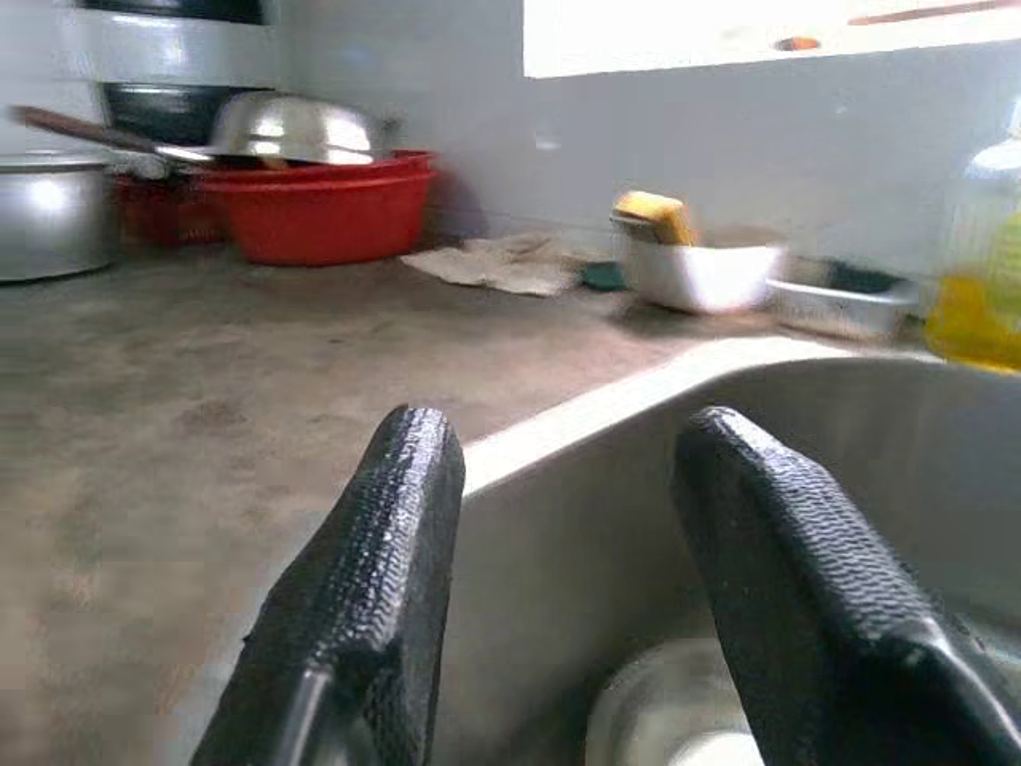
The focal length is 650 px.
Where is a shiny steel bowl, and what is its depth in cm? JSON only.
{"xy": [264, 123], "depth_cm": 67.3}
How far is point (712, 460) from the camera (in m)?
0.089
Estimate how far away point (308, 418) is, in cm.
33.7
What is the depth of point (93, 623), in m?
0.196
